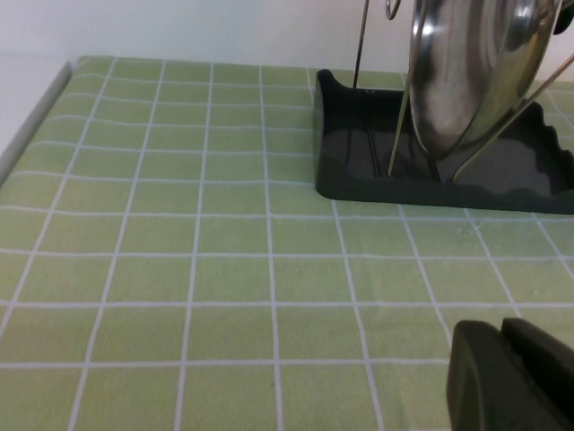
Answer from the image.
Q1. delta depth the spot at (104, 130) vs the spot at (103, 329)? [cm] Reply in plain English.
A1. Estimated 16.9 centimetres.

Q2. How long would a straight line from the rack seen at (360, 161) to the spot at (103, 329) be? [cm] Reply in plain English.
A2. About 25.9 centimetres, straight-line.

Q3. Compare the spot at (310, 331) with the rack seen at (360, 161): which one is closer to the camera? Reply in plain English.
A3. Pretty sure it's the spot at (310, 331).

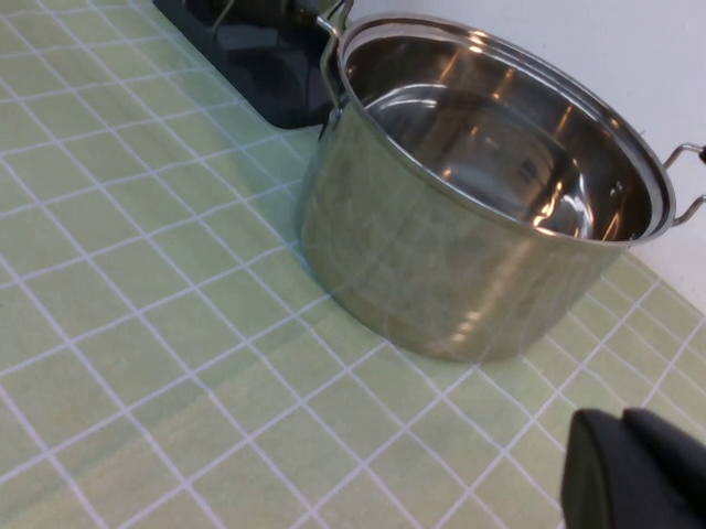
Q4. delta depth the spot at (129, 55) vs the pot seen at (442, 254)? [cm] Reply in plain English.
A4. Estimated 14.1 centimetres.

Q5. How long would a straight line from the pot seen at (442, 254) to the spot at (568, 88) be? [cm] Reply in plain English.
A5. About 20.4 centimetres, straight-line.

